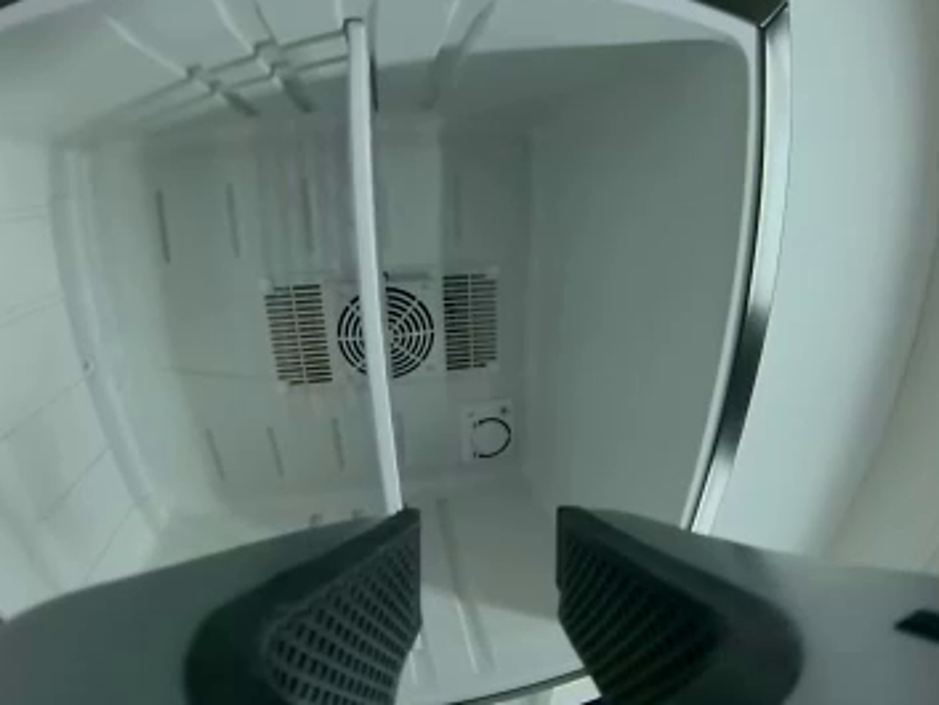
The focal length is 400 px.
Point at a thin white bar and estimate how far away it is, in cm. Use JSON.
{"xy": [363, 163], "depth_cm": 14.9}
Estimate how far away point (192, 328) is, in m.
0.30
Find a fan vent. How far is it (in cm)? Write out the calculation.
Location: (469, 293)
Edges: (470, 275), (470, 368)
Size in the image = 368 - 275 = 93 px
Actual size: about 8.6 cm
Depth = focal length * actual size / size in the image = 400 * 8.6 / 93 = 37.0 cm
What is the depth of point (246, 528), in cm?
32.4
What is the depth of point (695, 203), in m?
0.17
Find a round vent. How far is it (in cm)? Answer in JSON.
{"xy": [410, 317], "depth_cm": 33.1}
